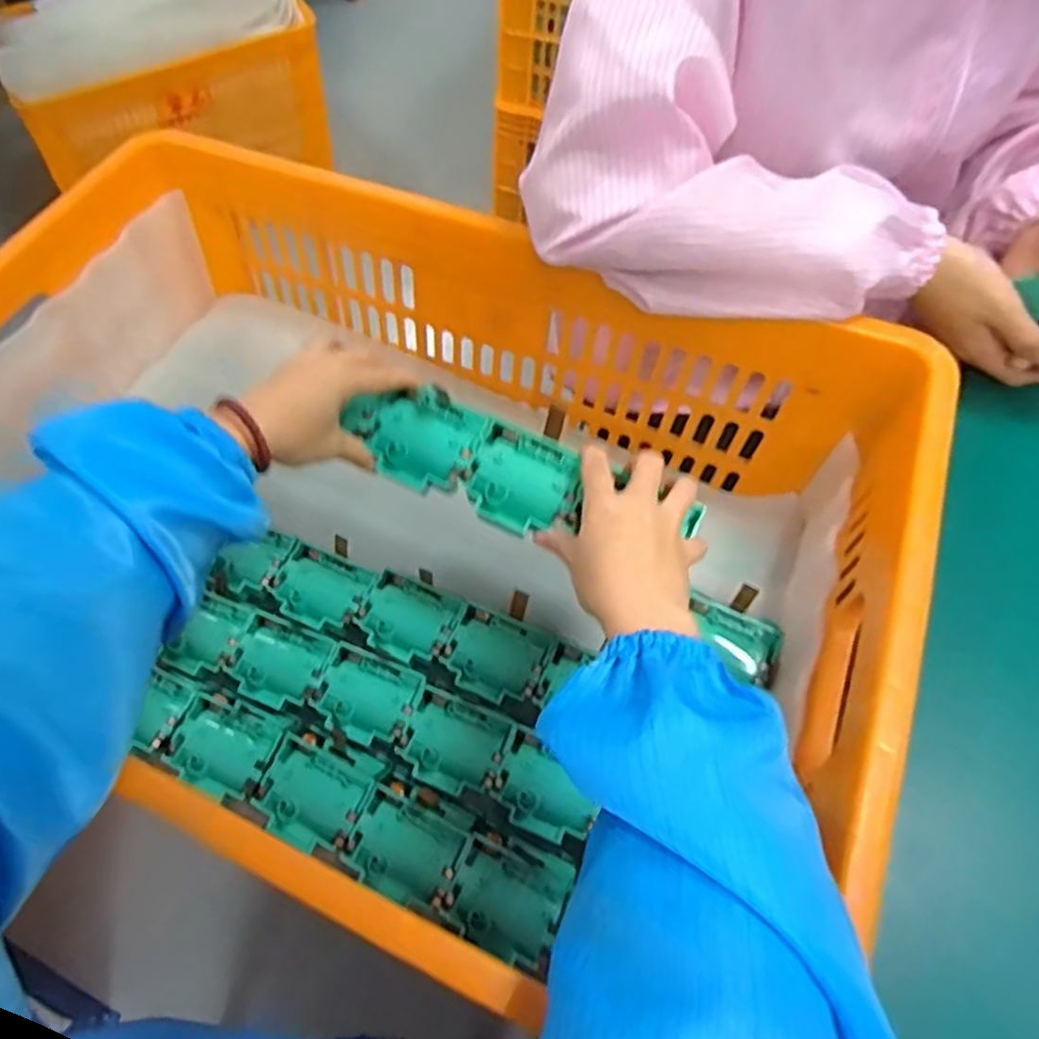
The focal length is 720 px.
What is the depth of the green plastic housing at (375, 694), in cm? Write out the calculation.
Edge pixels: (319, 684), (409, 717)
True span ~ 7.3 cm
Span in the image = sqrt((409 - 319)**2 + (717 - 684)**2) = 96 px
Depth = focal length * true span / span in the image = 720 * 7.3 / 96 = 54.8 cm
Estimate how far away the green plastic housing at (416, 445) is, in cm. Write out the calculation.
Edge pixels: (348, 401), (469, 471)
True span ~ 9.5 cm
Span in the image = sqrt((469 - 348)**2 + (471 - 401)**2) = 140 px
Depth = focal length * true span / span in the image = 720 * 9.5 / 140 = 48.9 cm
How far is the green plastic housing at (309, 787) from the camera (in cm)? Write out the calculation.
Edge pixels: (267, 770), (356, 823)
True span ~ 7.4 cm
Span in the image = sqrt((356 - 267)**2 + (823 - 770)**2) = 104 px
Depth = focal length * true span / span in the image = 720 * 7.4 / 104 = 51.2 cm
